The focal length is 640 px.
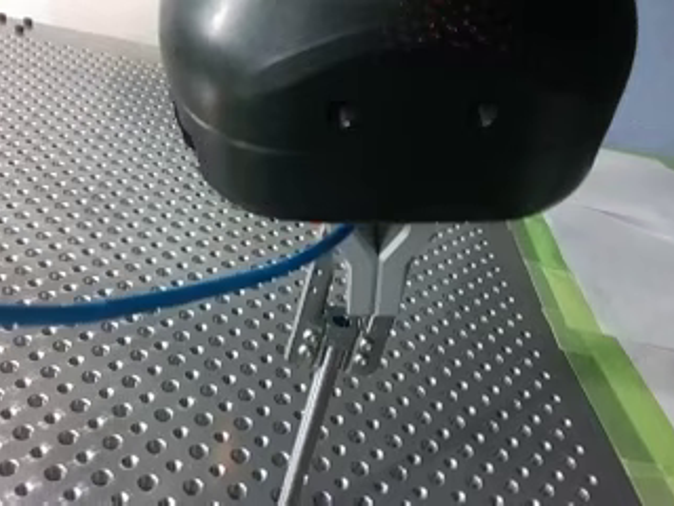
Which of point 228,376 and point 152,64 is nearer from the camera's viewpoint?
point 228,376

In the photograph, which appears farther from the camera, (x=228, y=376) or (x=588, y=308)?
(x=588, y=308)

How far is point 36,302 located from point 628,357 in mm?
390

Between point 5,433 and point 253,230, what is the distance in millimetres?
235

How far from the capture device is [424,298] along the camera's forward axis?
18.04 inches

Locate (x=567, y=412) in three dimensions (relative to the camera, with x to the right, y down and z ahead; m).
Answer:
(0.140, 0.097, 0.390)

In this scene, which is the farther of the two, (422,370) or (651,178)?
(651,178)

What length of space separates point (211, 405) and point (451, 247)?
0.269 m

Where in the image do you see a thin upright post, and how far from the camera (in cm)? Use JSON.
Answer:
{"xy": [306, 433], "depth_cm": 24.0}

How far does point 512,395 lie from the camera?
0.391 meters

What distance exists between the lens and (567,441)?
368mm

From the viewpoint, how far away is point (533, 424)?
0.374m

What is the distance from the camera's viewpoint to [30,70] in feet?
2.096

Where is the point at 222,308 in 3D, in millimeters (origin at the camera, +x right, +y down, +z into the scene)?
(-71, 35, 396)

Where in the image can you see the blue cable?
(83, 308)

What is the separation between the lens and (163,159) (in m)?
0.547

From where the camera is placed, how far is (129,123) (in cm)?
59.1

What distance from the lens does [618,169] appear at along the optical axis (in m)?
0.810

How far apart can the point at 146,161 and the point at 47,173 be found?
0.264ft
